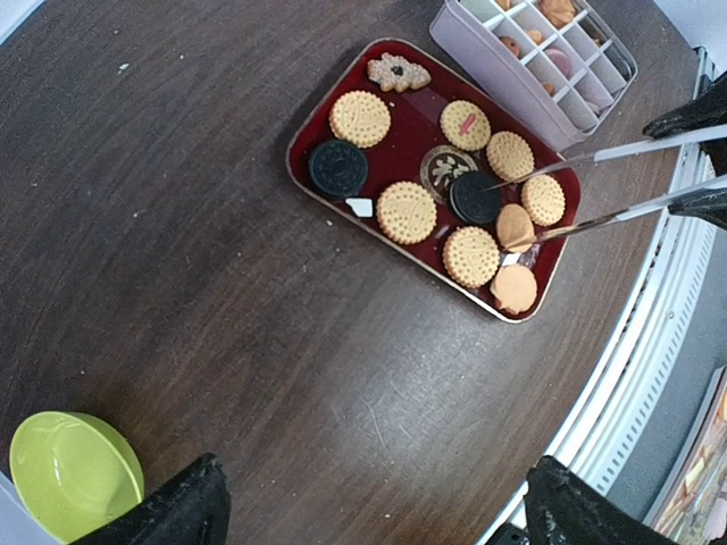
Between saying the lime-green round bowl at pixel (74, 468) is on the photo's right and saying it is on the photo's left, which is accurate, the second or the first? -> the second
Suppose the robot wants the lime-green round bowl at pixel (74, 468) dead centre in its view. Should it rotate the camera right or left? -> left
